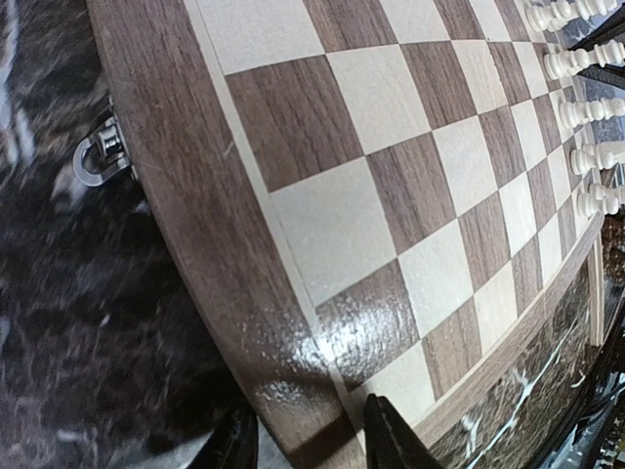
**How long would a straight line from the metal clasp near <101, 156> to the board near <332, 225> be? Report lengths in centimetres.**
Approximately 6.8 centimeters

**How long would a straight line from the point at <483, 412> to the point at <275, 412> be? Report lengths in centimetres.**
Approximately 15.9 centimeters

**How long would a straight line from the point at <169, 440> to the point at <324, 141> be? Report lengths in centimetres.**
Approximately 10.5 centimeters

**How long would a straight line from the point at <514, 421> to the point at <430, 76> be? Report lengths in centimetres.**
Approximately 24.3 centimeters

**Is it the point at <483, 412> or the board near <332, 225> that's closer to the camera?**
The board near <332, 225>

